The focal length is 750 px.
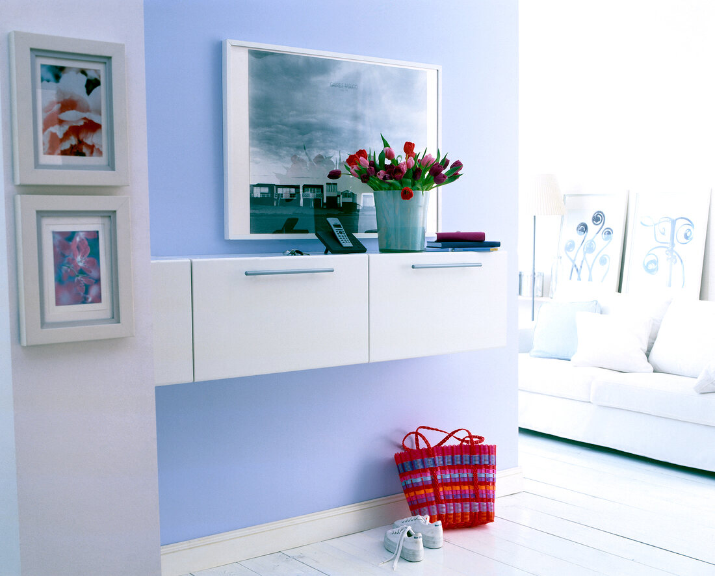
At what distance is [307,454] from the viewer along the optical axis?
267 centimetres

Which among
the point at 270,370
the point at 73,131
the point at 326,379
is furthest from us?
the point at 326,379

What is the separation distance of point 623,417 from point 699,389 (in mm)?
399

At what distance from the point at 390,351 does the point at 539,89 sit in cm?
329

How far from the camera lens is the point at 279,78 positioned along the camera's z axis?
98.5 inches

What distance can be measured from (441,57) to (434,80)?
115 millimetres

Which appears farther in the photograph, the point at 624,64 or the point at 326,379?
the point at 624,64

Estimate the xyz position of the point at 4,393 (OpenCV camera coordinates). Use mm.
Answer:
(-756, 227, 1606)

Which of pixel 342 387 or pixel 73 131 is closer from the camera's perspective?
pixel 73 131

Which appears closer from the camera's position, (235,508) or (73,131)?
(73,131)

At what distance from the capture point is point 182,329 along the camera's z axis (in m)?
2.08

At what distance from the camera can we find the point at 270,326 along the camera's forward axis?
2205 mm

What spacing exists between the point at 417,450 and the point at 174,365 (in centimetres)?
109

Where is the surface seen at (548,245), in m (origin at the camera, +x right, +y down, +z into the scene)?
(1.29, -0.29, 5.07)

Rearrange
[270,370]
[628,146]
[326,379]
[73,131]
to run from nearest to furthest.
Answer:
[73,131], [270,370], [326,379], [628,146]

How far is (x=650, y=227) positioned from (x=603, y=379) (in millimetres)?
1210

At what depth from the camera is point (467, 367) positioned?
3059 mm

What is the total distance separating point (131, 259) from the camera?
1683mm

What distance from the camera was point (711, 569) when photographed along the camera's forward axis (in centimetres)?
240

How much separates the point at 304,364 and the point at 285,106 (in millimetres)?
879

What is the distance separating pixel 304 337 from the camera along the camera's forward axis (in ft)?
7.43

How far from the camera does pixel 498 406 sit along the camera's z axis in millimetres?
3164

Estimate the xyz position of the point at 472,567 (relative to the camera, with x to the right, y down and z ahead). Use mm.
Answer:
(375, 911, 2445)
